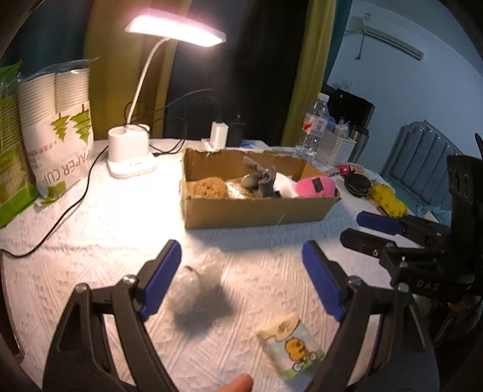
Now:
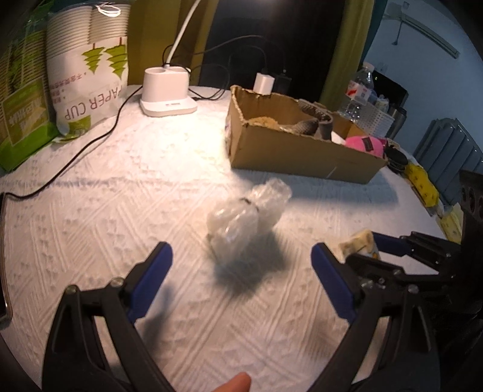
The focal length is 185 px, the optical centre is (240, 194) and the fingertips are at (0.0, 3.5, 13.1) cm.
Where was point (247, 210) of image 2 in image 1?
[189, 276]
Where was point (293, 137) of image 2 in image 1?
[233, 202]
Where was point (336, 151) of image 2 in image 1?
[280, 203]
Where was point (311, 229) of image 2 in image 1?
[257, 278]
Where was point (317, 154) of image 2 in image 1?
[262, 209]
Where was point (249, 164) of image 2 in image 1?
[200, 225]
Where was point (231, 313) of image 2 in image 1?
[189, 350]
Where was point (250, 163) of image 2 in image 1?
[200, 224]
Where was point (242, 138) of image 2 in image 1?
[188, 207]
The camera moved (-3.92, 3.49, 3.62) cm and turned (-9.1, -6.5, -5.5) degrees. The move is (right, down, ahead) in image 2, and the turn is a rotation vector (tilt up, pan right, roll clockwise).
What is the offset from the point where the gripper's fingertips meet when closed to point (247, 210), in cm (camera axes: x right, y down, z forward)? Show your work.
In image 1: (189, 276)
Lens distortion: too large to triangulate
Depth by eye ≈ 13.1 cm
Right of the camera = (x − centre x) × depth / focal length = (247 − 240) × 13.1 / 185 = 0.5 cm
Down from the camera = (y − centre y) × depth / focal length = (210 − 194) × 13.1 / 185 = 1.1 cm
From the fingertips = (right, down, depth) − fingertips = (0.5, 1.1, 13.1) − (0.0, 3.5, 13.1) = (0.5, -2.4, 0.0) cm
If I closed now, would that point be between the fingertips? no
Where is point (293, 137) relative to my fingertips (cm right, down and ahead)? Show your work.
In image 1: (233, 202)
Lens distortion: too large to triangulate
Depth by eye ≈ 18.7 cm
Right of the camera ≈ 5.7 cm
Down from the camera ≈ -6.2 cm
From the fingertips = (right, down, depth) − fingertips = (5.7, -6.2, 18.7) − (0.0, 3.5, 13.1) = (5.7, -9.7, 5.6) cm
If I closed now, would that point be between the fingertips? no
